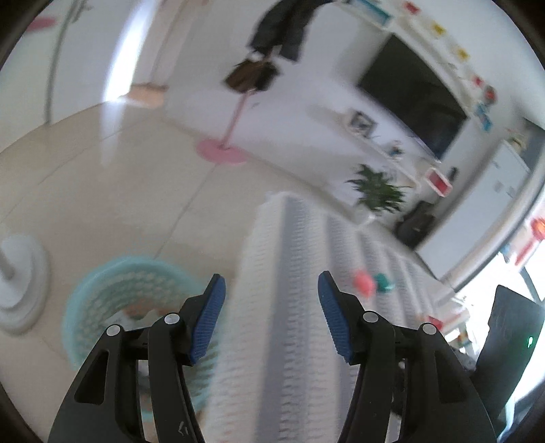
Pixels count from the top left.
farther from camera: pixel (441, 238) or the dark TV? Tell me briefly. Pixel (441, 238) is the farther one.
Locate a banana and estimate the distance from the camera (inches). I don't see the banana anywhere in the frame.
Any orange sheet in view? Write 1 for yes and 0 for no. 0
